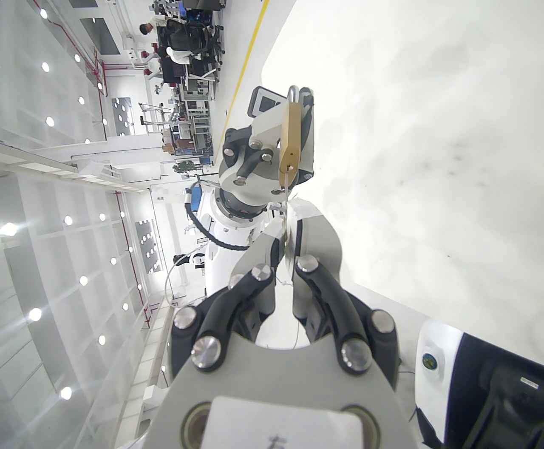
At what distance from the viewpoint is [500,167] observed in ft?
0.586

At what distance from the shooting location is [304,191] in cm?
53.2

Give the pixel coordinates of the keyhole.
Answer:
(288, 169)

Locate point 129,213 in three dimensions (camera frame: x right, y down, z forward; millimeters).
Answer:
(-4371, -3, 5806)

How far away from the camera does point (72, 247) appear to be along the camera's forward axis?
3.729 metres

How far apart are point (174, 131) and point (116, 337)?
212.27 inches

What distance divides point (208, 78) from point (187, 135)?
188.9cm

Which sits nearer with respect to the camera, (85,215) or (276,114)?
(276,114)

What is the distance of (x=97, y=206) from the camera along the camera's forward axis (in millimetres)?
4827

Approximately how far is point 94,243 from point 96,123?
3.218 metres

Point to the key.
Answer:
[286, 189]

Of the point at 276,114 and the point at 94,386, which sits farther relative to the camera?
the point at 94,386

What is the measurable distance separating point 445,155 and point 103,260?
6363 mm

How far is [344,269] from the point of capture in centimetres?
44.7

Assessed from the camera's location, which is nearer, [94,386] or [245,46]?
[245,46]

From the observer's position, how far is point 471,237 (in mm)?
214

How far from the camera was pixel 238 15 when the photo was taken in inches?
102.95

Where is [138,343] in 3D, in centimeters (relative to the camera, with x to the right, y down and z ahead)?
(-373.0, 351.1, 511.8)

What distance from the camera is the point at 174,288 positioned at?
6017mm
